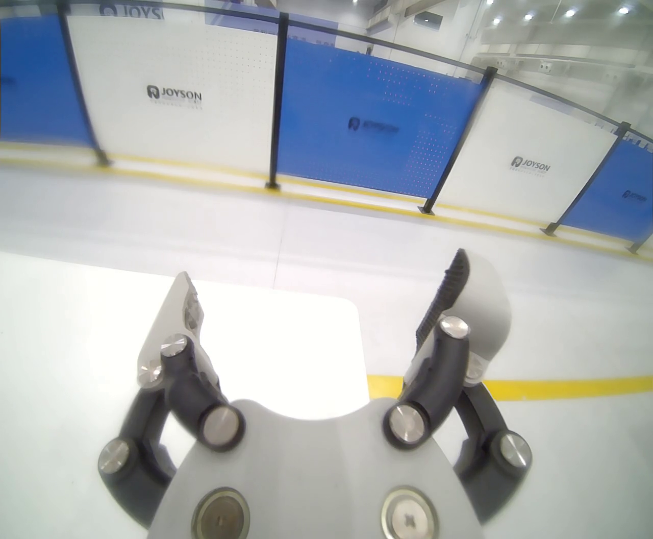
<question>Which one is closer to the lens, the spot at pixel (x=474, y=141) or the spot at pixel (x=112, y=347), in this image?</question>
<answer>the spot at pixel (x=112, y=347)</answer>
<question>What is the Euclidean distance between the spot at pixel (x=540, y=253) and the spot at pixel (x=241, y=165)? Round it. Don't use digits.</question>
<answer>two hundred sixty-four centimetres</answer>
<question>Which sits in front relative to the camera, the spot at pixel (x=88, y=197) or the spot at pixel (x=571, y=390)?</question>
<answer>the spot at pixel (x=571, y=390)</answer>
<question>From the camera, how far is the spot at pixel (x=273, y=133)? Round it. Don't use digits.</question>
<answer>one hundred eighty-five centimetres</answer>
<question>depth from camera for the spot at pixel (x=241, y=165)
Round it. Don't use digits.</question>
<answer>two hundred two centimetres</answer>
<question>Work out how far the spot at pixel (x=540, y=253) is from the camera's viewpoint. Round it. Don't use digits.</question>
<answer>two hundred centimetres</answer>
